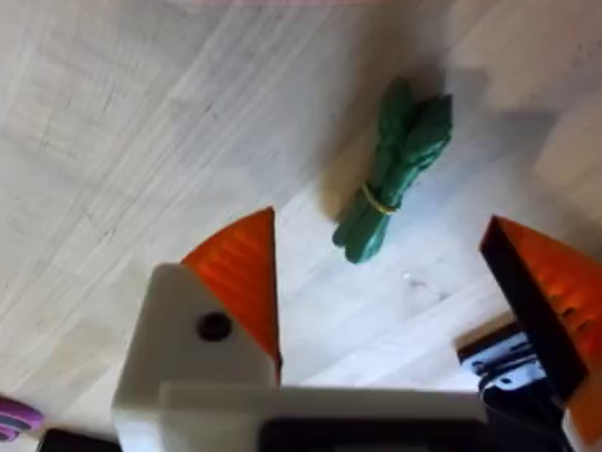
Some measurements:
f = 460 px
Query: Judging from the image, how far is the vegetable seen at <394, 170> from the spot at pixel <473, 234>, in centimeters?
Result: 9.0 cm
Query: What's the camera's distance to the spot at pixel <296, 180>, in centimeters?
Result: 23.7 cm
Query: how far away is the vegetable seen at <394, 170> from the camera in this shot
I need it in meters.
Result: 0.202 m
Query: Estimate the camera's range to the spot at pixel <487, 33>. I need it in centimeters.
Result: 19.8 cm
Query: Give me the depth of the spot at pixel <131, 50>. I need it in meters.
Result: 0.194 m
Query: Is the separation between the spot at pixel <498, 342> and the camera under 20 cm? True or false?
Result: false
